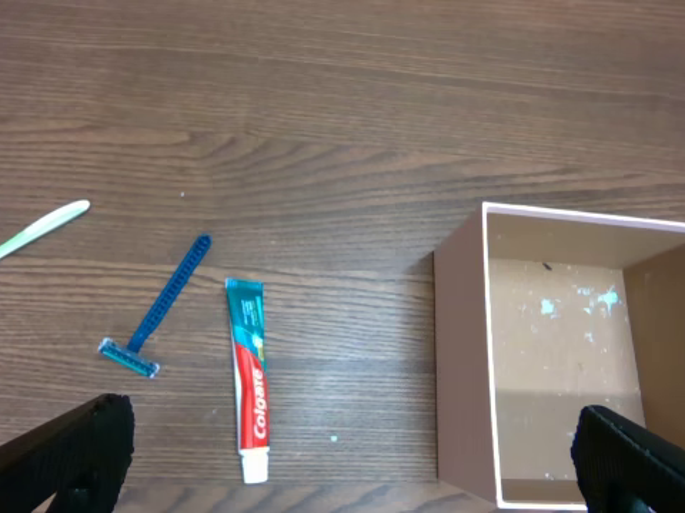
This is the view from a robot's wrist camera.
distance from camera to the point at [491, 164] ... 17.4 inches
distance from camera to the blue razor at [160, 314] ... 13.7 inches
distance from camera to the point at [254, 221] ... 15.3 inches
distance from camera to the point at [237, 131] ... 16.3 inches
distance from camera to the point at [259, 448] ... 12.5 inches
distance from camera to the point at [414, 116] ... 17.6 inches
